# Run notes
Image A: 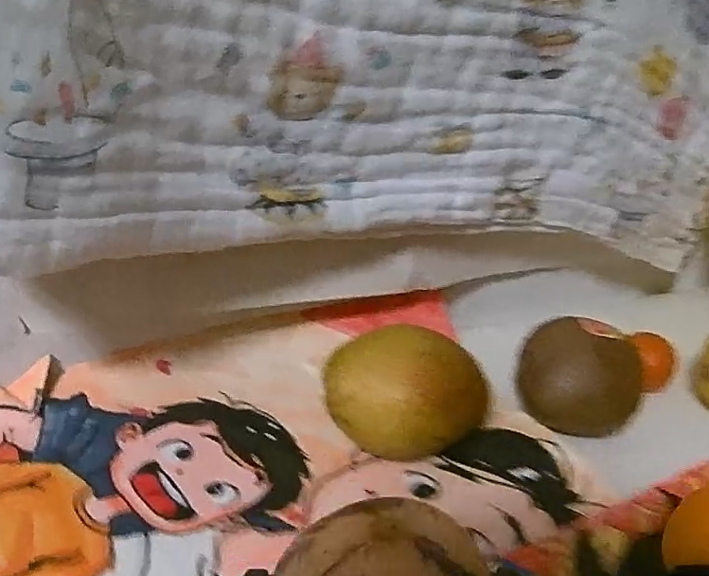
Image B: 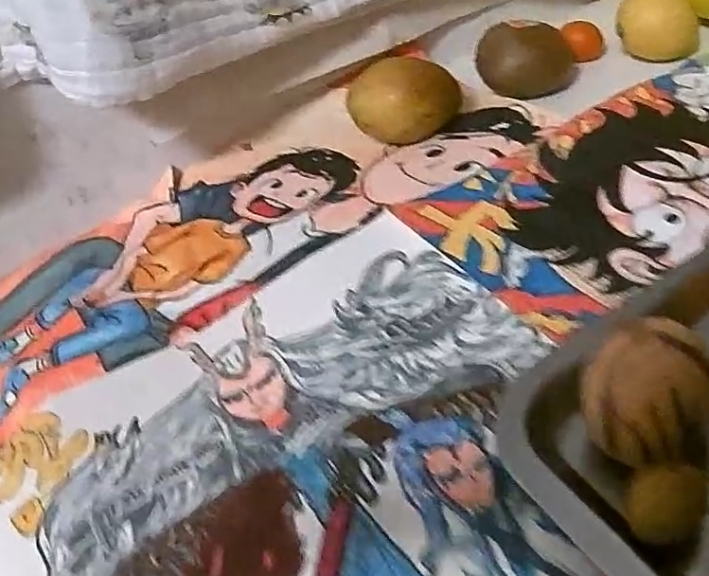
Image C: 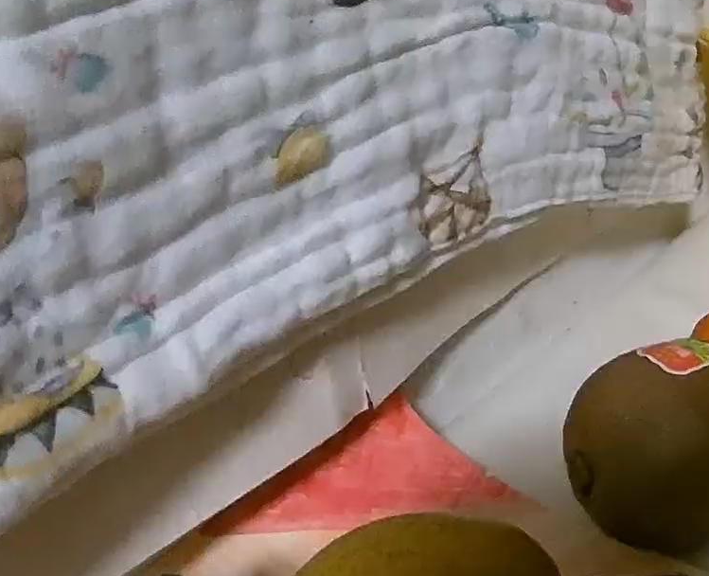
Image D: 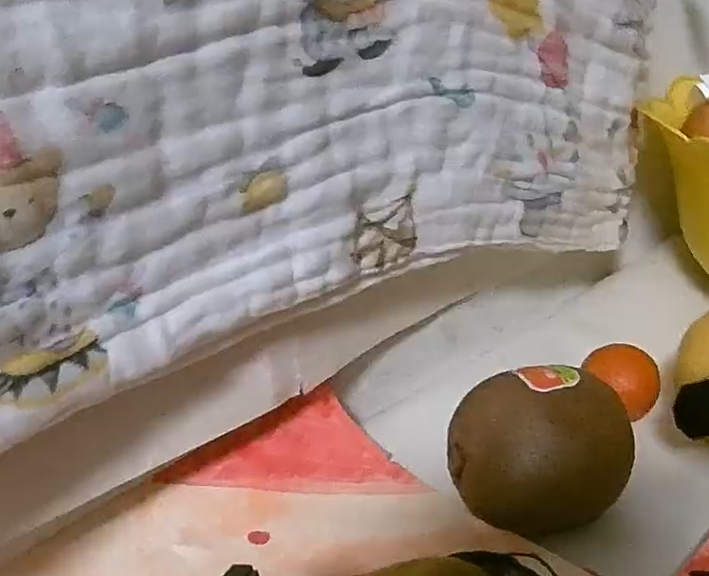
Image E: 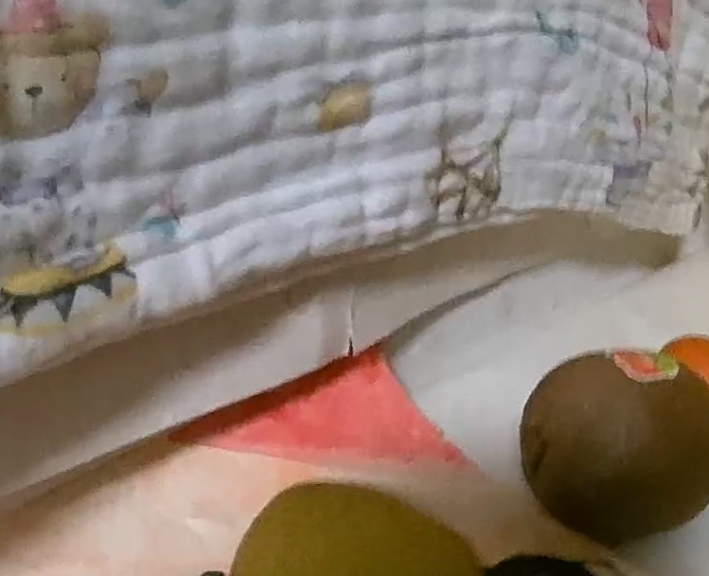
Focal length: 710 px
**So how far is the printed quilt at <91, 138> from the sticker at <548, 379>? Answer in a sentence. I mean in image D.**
I get 15.6 cm.

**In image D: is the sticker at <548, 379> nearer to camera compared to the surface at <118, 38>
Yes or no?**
no

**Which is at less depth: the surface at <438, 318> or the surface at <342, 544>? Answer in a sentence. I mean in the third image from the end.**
It looks like the surface at <342, 544> is nearer.

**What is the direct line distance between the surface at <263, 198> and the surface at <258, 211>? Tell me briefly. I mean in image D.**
Roughly 0.4 cm.

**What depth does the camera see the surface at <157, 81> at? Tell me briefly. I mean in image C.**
About 14.1 cm.

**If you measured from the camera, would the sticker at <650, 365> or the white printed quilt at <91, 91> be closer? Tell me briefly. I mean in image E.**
Going with the white printed quilt.

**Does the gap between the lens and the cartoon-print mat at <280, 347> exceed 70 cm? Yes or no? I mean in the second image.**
no

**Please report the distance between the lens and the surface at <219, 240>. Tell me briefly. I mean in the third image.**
About 15.5 cm.

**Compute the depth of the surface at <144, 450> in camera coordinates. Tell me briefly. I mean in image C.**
About 15.9 cm from the camera.

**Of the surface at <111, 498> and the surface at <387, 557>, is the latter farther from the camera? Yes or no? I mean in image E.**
no

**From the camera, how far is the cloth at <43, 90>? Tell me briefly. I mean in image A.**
Looks like 18.4 cm.

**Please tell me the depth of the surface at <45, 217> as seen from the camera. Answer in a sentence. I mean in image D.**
The depth is 17.3 cm.

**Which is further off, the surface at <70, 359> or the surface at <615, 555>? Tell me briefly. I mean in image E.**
the surface at <615, 555>

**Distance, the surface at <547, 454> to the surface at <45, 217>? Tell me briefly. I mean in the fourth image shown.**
About 16.0 cm.

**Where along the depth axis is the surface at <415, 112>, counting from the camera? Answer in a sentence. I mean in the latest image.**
It's roughly 19.3 cm from the lens.

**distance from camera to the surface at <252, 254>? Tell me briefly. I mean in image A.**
Maybe 29.6 cm.

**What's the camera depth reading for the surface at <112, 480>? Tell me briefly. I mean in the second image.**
Roughly 27.2 cm from the viewpoint.

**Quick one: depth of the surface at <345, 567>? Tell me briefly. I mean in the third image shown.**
13.0 cm.

